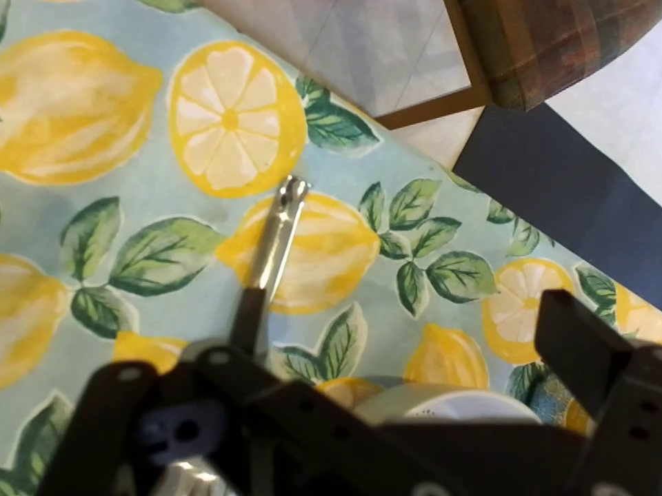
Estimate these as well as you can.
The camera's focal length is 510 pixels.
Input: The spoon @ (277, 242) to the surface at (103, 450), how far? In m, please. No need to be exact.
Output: 0.19 m
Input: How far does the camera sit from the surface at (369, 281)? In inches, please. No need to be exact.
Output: 12 in
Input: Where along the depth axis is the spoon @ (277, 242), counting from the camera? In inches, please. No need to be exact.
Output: 11 in
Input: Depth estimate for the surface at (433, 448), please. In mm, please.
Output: 89 mm
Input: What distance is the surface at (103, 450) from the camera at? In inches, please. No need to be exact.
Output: 3 in
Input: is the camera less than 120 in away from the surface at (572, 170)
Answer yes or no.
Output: yes
